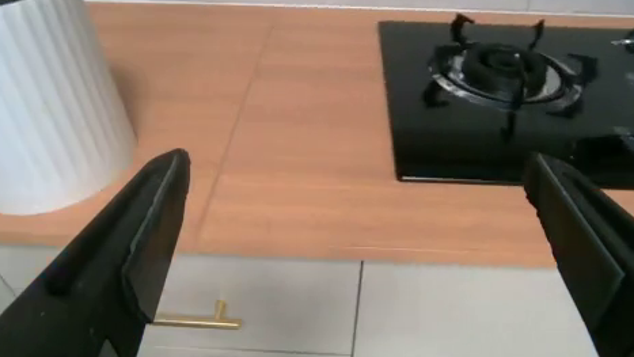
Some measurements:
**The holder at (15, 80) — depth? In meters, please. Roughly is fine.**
0.37 m.

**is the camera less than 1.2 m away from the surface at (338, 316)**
Yes.

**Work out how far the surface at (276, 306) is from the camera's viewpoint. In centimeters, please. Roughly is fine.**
50 cm.

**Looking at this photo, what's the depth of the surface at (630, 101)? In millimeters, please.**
576 mm.

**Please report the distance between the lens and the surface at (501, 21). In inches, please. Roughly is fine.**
31 in.

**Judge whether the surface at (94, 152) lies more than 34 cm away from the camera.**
Yes.

